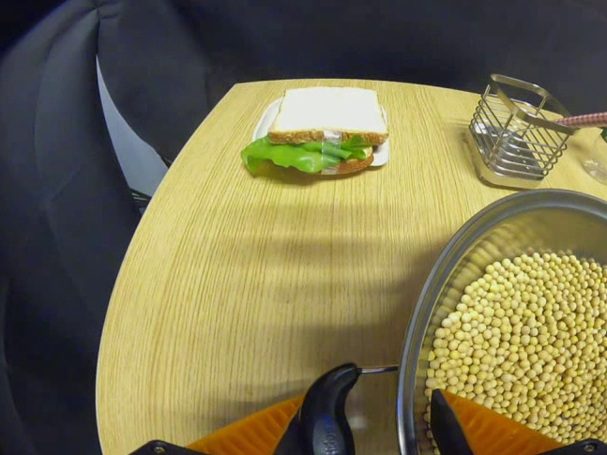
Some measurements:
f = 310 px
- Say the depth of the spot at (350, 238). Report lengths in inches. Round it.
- ~8 inches
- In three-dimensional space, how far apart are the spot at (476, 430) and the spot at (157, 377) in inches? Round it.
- ~8 inches
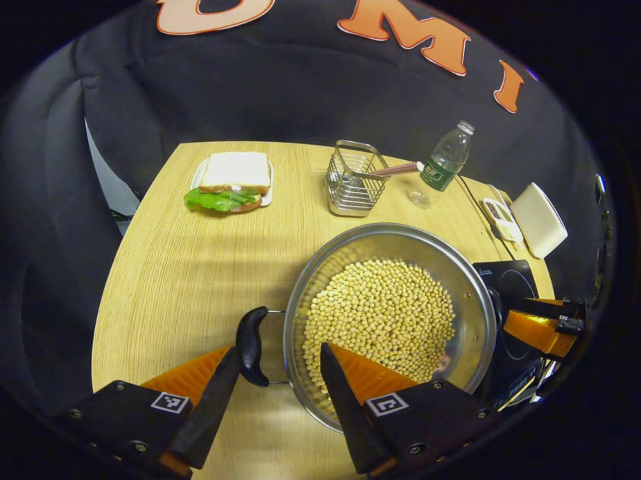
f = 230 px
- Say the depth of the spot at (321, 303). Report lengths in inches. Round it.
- ~9 inches
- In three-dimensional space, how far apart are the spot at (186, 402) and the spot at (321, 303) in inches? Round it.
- ~8 inches
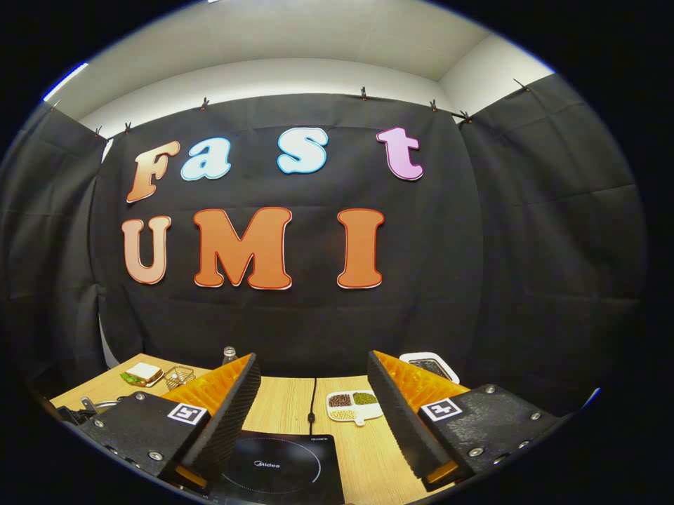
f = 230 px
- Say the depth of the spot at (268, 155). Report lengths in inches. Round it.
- ~27 inches
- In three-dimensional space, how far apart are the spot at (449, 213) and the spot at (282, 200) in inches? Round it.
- ~24 inches
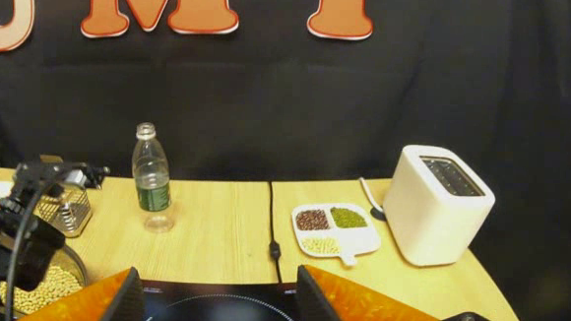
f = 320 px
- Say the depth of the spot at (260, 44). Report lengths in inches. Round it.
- ~24 inches
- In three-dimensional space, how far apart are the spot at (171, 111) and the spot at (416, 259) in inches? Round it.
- ~23 inches
